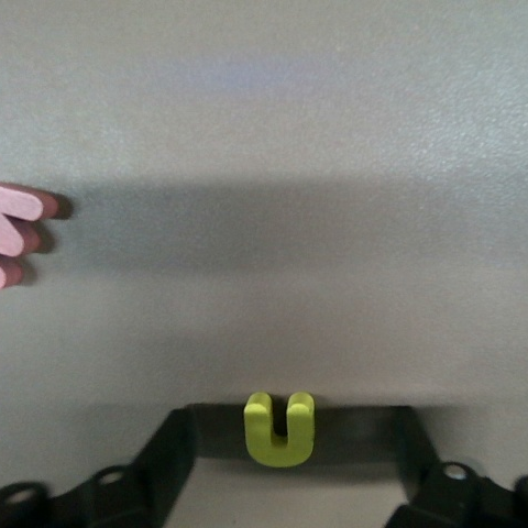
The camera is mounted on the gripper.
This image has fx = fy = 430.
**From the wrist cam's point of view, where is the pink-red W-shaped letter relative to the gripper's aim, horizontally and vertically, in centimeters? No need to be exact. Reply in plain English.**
The planar move that aligns the end effector with the pink-red W-shaped letter is 9 cm left and 7 cm up.

